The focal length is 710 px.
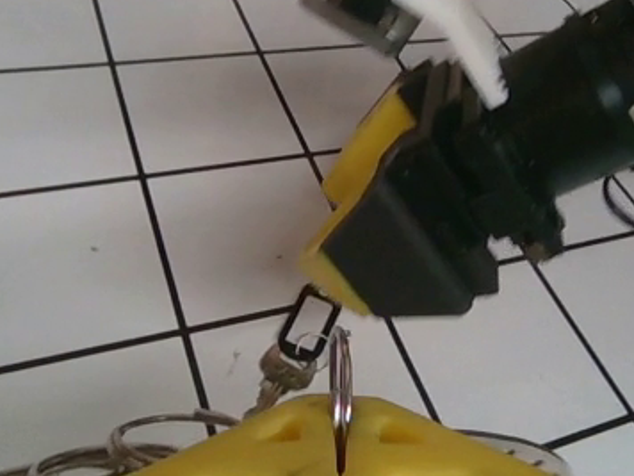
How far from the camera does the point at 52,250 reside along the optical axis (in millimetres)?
349

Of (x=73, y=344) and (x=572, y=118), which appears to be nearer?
(x=572, y=118)

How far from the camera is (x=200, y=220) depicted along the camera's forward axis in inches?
14.88

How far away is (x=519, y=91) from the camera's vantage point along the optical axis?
0.786ft

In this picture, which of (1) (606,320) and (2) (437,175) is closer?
(2) (437,175)

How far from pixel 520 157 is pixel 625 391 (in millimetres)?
179

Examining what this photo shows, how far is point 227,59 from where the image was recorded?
0.466 meters

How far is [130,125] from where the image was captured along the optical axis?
41.1cm

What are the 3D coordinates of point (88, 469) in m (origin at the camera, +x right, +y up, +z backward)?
(-0.092, -0.093, -0.292)

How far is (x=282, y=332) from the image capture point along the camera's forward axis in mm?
342

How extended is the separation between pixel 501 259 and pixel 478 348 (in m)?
0.064

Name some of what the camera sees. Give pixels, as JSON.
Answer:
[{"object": "keyring", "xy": [339, 357]}]

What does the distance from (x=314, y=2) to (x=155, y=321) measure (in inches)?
6.84

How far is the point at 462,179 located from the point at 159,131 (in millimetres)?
232

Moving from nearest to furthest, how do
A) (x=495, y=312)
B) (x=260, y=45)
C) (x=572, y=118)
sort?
(x=572, y=118) < (x=495, y=312) < (x=260, y=45)

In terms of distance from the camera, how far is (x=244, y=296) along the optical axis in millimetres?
353

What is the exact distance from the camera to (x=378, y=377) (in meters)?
0.339

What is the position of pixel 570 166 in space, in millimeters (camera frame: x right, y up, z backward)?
(88, 25, -241)
